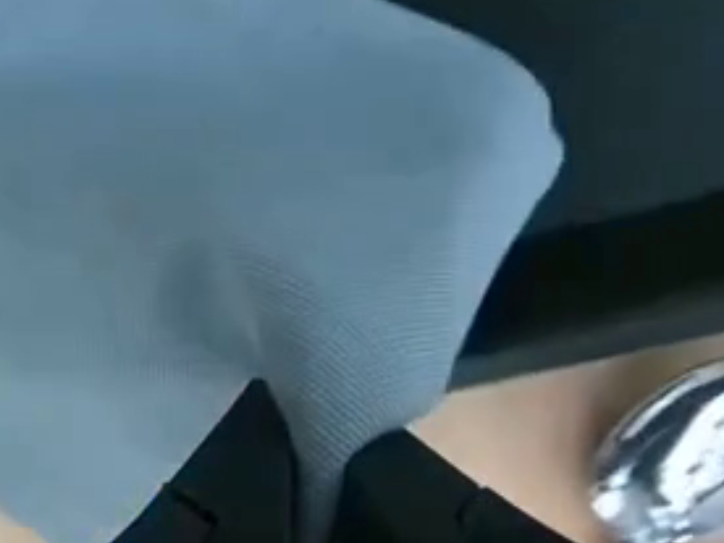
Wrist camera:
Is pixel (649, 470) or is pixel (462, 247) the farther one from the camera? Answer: pixel (649, 470)
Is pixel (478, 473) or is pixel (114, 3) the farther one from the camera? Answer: pixel (478, 473)
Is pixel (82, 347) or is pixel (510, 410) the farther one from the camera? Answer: pixel (510, 410)
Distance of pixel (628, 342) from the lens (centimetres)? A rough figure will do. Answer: 18
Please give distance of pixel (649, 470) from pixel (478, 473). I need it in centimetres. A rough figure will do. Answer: 4
